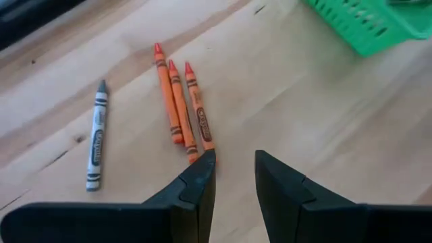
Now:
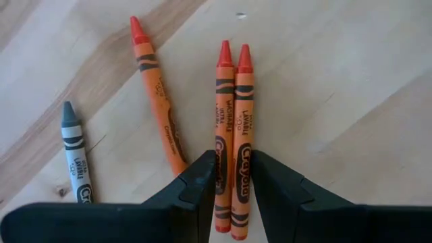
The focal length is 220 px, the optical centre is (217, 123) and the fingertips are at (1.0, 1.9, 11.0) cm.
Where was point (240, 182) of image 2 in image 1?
[202, 129]
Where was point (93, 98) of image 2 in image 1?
[119, 81]
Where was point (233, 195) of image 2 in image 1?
[199, 137]
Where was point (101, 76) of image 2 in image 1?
[128, 69]
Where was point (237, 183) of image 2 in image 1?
[201, 131]
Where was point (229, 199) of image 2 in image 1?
[196, 139]
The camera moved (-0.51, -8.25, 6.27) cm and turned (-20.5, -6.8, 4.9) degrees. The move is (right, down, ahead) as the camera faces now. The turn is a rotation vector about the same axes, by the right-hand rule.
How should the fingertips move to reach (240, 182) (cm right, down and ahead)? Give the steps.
Match in image 1: (202, 129)
Lens distortion: small
Without the rotation = (202, 129) rotated by (20.5, 6.8, -4.9) degrees = (225, 48)
Parallax in y = 48 - 182 = -134 px
Pixels from centre = 48 - 123 = -75 px
Depth = (focal length · move down - pixels from centre · move ahead) / parallax = (220 · (-8.25) - (-75) · 6.27) / (-134) = (-1815 - (-470.25)) / (-134) = -1344.75 / (-134) = 10.0 cm
Right of the camera = (x - centre x) · depth / focal length = (240 - 217) · 10.0 / 220 = 1.0 cm
Down from the camera = (y - centre y) · depth / focal length = (182 - 123) · 10.0 / 220 = 2.7 cm
From the fingertips = (right, down, depth) - fingertips = (1.0, 2.7, 10.0) - (1.0, 1.9, 11.0) = (0.0, 0.8, -1.0) cm
If I closed now, would that point be between the fingertips? yes
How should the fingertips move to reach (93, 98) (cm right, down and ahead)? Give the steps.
Match in image 1: (119, 81)
Lens distortion: small
Without the rotation = (119, 81) rotated by (20.5, 6.8, -4.9) degrees = (131, 3)
Parallax in y = 3 - 98 = -95 px
Pixels from centre = 3 - 123 = -120 px
Depth = (focal length · move down - pixels from centre · move ahead) / parallax = (220 · (-8.25) - (-120) · 6.27) / (-95) = (-1815 - (-752.4)) / (-95) = -1062.6 / (-95) = 11.2 cm
Right of the camera = (x - centre x) · depth / focal length = (93 - 217) · 11.2 / 220 = -6.3 cm
Down from the camera = (y - centre y) · depth / focal length = (98 - 123) · 11.2 / 220 = -1.3 cm
From the fingertips = (right, down, depth) - fingertips = (-6.3, -1.3, 11.2) - (1.0, 1.9, 11.0) = (-7.3, -3.2, 0.2) cm
If I closed now, would that point be between the fingertips? no
